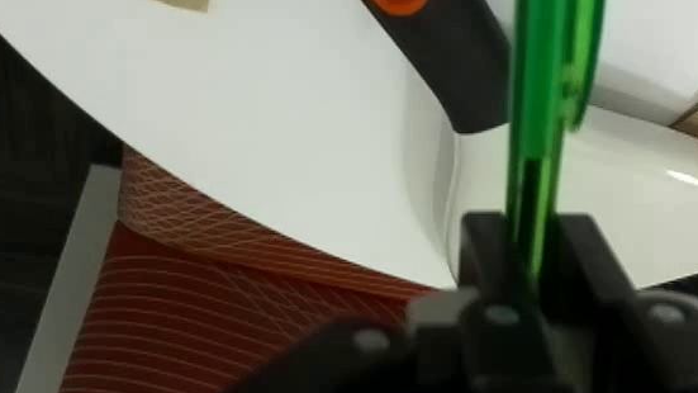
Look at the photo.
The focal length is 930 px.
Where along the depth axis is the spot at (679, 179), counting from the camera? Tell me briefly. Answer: It's 36 cm away.
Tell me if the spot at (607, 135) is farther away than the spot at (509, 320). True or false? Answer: true
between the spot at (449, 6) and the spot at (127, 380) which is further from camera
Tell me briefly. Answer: I'd go with the spot at (127, 380).
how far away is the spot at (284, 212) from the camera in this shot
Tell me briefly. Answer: Its depth is about 44 cm.
